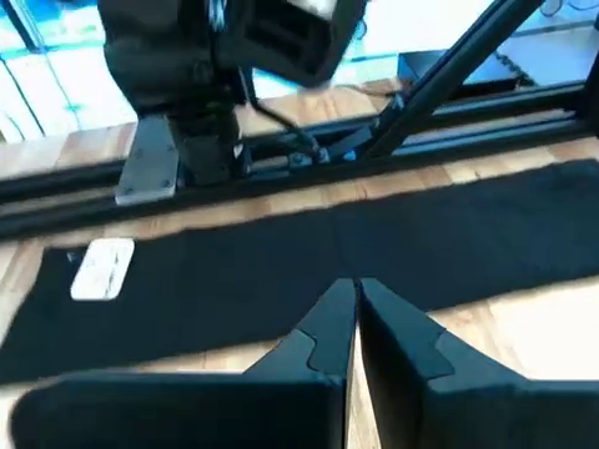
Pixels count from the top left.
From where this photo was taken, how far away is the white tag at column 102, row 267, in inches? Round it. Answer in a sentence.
Along the camera's viewing axis, the white tag at column 102, row 267 is 13in out.

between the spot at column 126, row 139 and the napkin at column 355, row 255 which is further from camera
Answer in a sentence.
Of the spot at column 126, row 139 and the napkin at column 355, row 255, the more remote from the camera is the spot at column 126, row 139.

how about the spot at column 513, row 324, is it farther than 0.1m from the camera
Yes

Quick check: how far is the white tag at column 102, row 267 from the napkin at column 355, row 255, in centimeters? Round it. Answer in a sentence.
distance from the white tag at column 102, row 267 to the napkin at column 355, row 255 is roughly 20cm

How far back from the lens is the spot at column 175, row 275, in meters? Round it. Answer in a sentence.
Seen from the camera, the spot at column 175, row 275 lies at a depth of 0.31m.

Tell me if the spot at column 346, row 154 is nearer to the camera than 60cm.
Yes

